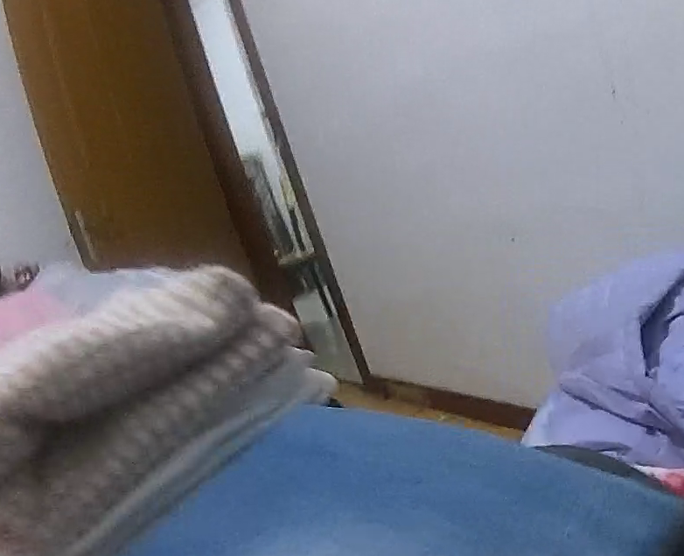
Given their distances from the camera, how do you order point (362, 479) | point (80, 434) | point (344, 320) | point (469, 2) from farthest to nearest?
point (344, 320), point (469, 2), point (80, 434), point (362, 479)

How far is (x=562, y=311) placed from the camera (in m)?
0.614

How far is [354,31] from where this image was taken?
151.3 cm

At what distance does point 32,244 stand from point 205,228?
0.719 m

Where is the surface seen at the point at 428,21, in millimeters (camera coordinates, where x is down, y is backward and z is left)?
(-544, -1283, -159)

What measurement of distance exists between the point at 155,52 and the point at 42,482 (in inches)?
104.45

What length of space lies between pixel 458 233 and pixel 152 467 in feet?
3.894

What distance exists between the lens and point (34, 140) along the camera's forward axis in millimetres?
2464

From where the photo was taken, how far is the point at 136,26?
256.7 cm

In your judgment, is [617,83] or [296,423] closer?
[296,423]

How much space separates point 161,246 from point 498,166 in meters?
1.572

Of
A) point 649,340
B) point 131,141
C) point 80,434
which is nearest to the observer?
point 80,434

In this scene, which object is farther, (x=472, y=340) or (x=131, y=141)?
(x=131, y=141)

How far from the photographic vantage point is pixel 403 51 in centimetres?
138.5

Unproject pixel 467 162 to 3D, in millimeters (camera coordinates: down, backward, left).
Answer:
(-247, -1333, -254)

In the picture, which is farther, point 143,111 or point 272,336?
point 143,111

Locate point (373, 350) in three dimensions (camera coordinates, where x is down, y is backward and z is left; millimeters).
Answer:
(226, -2017, -97)

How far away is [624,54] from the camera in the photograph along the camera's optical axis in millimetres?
920

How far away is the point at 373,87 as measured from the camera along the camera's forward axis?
1518mm

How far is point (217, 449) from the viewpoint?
1.095 ft

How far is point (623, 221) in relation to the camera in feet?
3.389

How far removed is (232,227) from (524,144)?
1.727 metres

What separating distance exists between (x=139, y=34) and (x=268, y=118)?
0.991 metres
